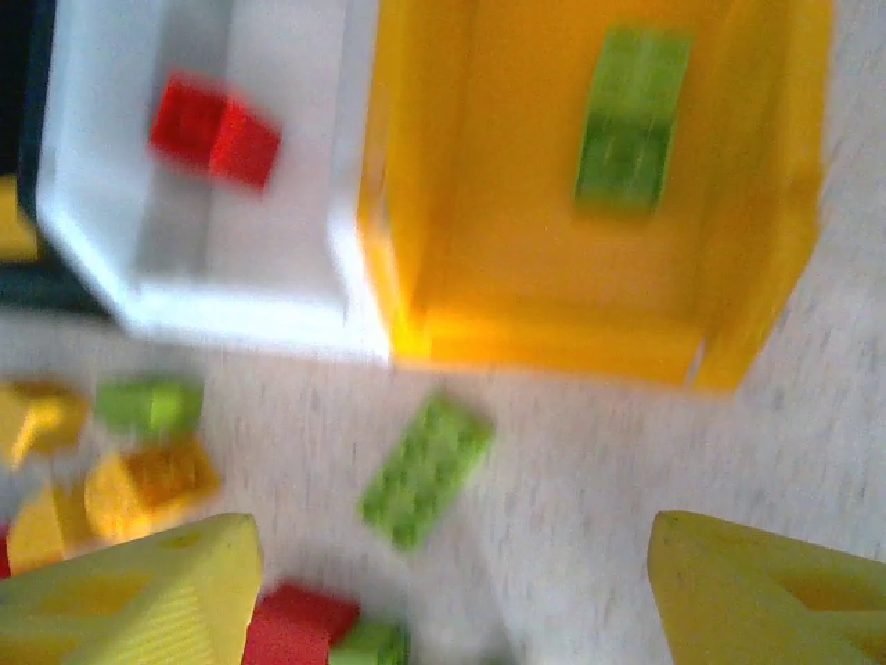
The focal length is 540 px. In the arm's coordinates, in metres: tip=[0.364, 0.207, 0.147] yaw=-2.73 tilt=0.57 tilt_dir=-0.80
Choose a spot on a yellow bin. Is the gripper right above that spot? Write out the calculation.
Yellow bin: at (493, 273)
Where the gripper would land: (524, 443)
Gap right in the image: about -0.010 m
Gap up in the image: about 0.071 m
Image right, in the arm's axes = (cos(yaw), sin(yaw)) = (cos(-2.73), sin(-2.73)) = (-0.916, -0.400)
Image up, in the arm's axes = (-sin(yaw), cos(yaw)) = (0.400, -0.916)
Move = gap right * image right + gap up * image up = -0.010 * (-0.916, -0.400) + 0.071 * (0.400, -0.916) = (0.038, -0.061) m
Goal = tip + move = (0.364, 0.207) + (0.038, -0.061) = (0.402, 0.146) m
Length of the move = sqrt(0.038^2 + (-0.061)^2) = 0.072 m
Lined up (within 0.02 m)? 0.072 >= 0.02, so no
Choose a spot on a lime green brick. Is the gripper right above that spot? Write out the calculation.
Lime green brick: at (422, 477)
Where the gripper would land: (524, 443)
Gap right in the image: about -0.041 m
Gap up in the image: about -0.013 m
Image right, in the arm's axes = (cos(yaw), sin(yaw)) = (cos(-2.73), sin(-2.73)) = (-0.916, -0.400)
Image up, in the arm's axes = (-sin(yaw), cos(yaw)) = (0.400, -0.916)
Move = gap right * image right + gap up * image up = -0.041 * (-0.916, -0.400) + (-0.013) * (0.400, -0.916) = (0.032, 0.028) m
Goal = tip + move = (0.364, 0.207) + (0.032, 0.028) = (0.396, 0.235) m
Length of the move = sqrt(0.032^2 + 0.028^2) = 0.043 m
Lined up (within 0.02 m)? 0.043 >= 0.02, so no
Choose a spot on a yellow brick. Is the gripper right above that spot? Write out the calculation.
Yellow brick: at (44, 414)
Where the gripper would land: (524, 443)
Gap right in the image: about -0.219 m
Gap up in the image: about 0.013 m
Image right, in the arm's axes = (cos(yaw), sin(yaw)) = (cos(-2.73), sin(-2.73)) = (-0.916, -0.400)
Image up, in the arm's axes = (-sin(yaw), cos(yaw)) = (0.400, -0.916)
Move = gap right * image right + gap up * image up = -0.219 * (-0.916, -0.400) + 0.013 * (0.400, -0.916) = (0.206, 0.076) m
Goal = tip + move = (0.364, 0.207) + (0.206, 0.076) = (0.570, 0.283) m
Length of the move = sqrt(0.206^2 + 0.076^2) = 0.220 m
Lined up (within 0.02 m)? 0.220 >= 0.02, so no
